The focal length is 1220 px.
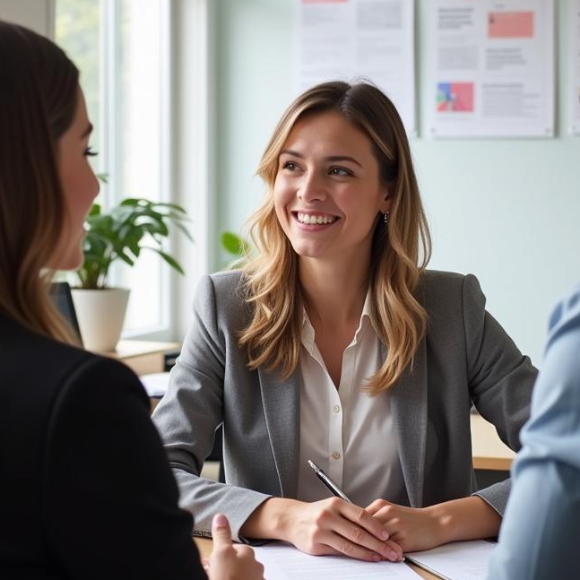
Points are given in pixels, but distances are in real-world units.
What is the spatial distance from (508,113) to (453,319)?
9.78 feet

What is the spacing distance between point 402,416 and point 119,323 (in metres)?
2.26

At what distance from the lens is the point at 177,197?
17.7ft

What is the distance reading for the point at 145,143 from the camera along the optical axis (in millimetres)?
5255

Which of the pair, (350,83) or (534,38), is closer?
(350,83)

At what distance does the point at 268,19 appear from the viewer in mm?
5321

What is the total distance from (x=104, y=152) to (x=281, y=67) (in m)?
0.91

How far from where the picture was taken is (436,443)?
2194 millimetres

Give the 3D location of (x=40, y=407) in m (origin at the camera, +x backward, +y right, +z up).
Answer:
(-1.11, -0.23, -0.11)

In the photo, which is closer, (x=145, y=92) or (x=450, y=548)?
(x=450, y=548)

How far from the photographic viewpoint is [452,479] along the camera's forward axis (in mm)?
2208

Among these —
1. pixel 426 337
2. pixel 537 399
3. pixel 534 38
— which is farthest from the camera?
pixel 534 38

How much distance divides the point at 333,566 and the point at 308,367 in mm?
544

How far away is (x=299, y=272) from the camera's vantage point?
2354 millimetres

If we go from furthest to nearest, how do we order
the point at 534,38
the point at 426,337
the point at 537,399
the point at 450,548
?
1. the point at 534,38
2. the point at 426,337
3. the point at 450,548
4. the point at 537,399

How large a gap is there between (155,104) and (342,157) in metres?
3.10

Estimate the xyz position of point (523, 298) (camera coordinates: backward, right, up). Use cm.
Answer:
(-510, 98, -4)

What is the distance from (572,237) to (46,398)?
4.16 metres

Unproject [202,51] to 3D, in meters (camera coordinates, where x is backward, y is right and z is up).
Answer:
(-5.30, -0.39, 1.05)

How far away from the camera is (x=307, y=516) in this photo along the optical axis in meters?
1.84

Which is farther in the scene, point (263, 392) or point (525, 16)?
point (525, 16)

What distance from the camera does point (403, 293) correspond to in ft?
7.41

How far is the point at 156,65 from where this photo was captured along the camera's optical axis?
5.29m
